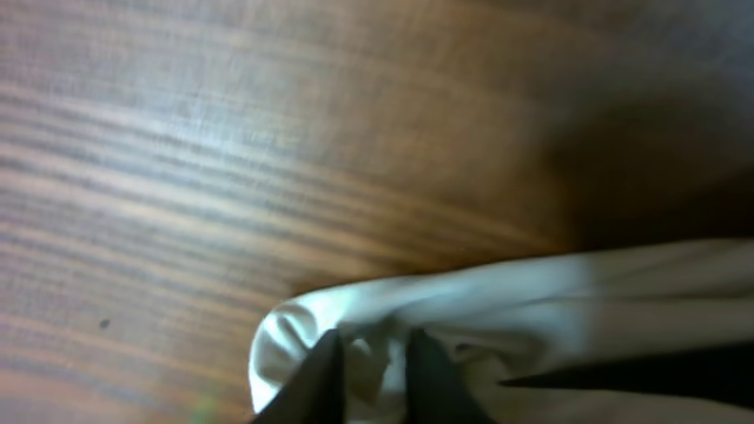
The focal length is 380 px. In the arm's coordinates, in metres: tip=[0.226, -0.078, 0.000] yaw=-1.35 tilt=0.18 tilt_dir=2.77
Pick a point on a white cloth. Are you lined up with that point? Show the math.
White cloth: at (546, 313)
Where the gripper would land: (374, 348)
Error right in the image ≈ 0.039 m
Error up in the image ≈ 0.013 m
Image right, in the arm's axes = (cos(yaw), sin(yaw)) = (cos(-1.35), sin(-1.35)) = (0.219, -0.976)
Image up, in the arm's axes = (-sin(yaw), cos(yaw)) = (0.976, 0.219)
Move = error right · image right + error up · image up = 0.039 · (0.219, -0.976) + 0.013 · (0.976, 0.219) = (0.021, -0.035) m
Target = tip + move = (0.226, -0.078) + (0.021, -0.035) = (0.247, -0.113) m
Distance to move = √(0.021² + (-0.035)²) = 0.041 m
Lined up (within 0.02 m)? 0.041 ≥ 0.02, so no
